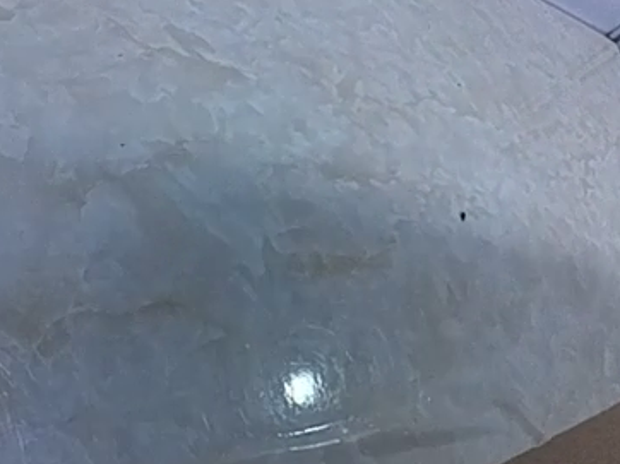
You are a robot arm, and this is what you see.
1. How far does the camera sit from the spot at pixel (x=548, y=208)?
41.9 cm.
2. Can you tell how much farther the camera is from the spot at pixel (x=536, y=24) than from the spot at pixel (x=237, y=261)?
33.3 cm.
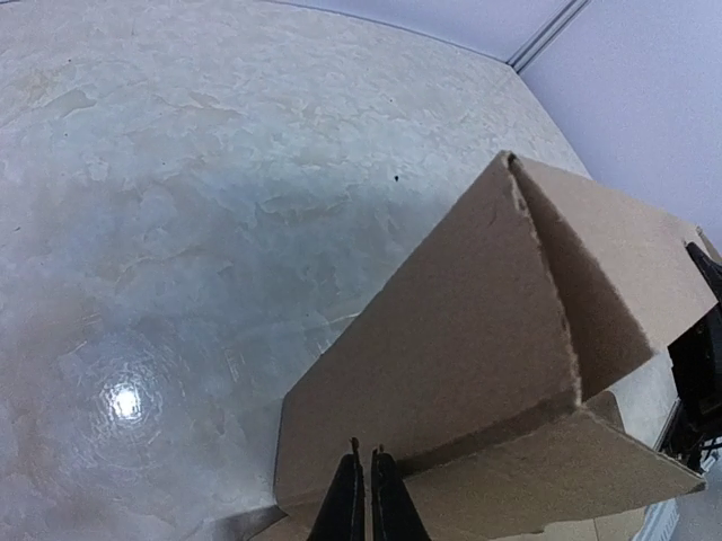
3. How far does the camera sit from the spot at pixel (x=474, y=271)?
9.7 cm.
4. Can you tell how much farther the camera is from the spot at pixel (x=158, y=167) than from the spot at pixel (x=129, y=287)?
4.3 cm.
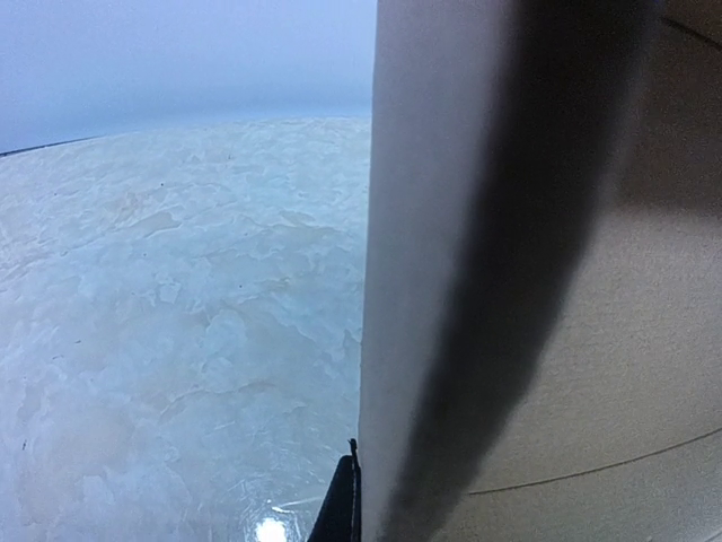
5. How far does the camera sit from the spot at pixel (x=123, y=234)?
26.9 cm.
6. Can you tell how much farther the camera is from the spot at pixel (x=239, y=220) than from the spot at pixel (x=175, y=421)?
11.9 cm.
